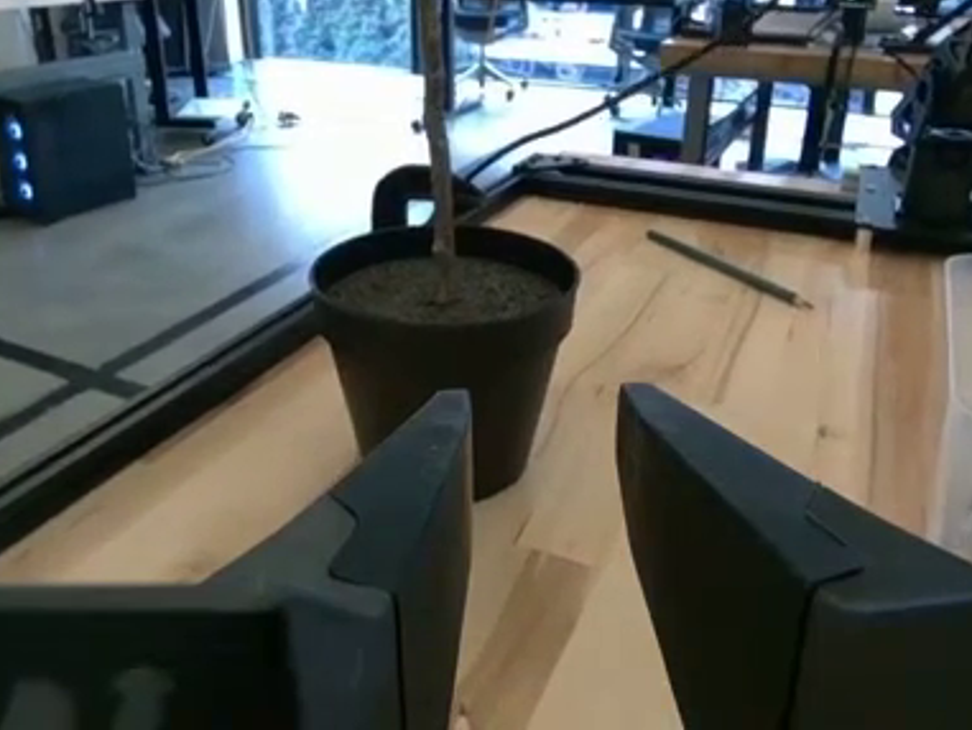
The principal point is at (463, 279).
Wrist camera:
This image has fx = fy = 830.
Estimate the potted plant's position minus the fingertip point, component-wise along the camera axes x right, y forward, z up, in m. [-0.020, 0.268, 0.011]
